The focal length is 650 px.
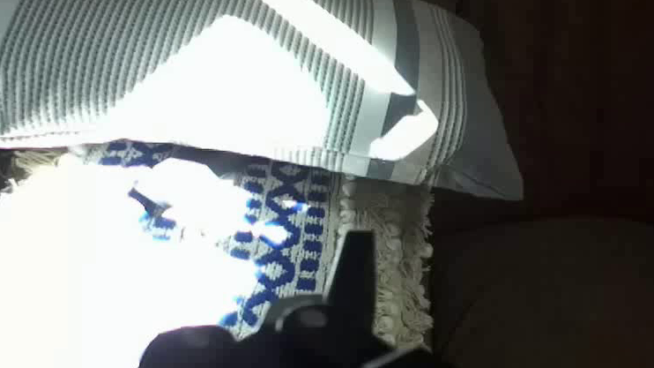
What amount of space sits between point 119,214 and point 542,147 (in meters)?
0.561

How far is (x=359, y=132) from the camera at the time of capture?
0.584 metres

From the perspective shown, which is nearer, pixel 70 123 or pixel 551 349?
pixel 70 123

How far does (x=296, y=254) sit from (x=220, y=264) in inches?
2.80

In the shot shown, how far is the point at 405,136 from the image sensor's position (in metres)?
0.581

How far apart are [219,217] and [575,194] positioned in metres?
0.540

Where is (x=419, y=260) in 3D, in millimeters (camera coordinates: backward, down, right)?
(-684, 82, 99)

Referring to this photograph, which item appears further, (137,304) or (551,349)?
(551,349)

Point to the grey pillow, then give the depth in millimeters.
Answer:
(147, 36), 599 millimeters

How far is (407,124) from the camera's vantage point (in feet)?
1.901

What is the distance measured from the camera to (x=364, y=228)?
2.197 ft

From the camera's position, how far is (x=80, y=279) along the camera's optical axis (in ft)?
1.981

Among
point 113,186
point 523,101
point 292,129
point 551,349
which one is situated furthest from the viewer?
point 523,101

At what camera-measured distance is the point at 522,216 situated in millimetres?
926

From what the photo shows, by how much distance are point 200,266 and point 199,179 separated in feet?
0.312

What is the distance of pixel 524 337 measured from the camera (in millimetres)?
768

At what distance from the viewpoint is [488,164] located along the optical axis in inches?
22.94

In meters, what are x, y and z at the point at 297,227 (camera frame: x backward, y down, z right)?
(-0.661, 0.044, -0.028)
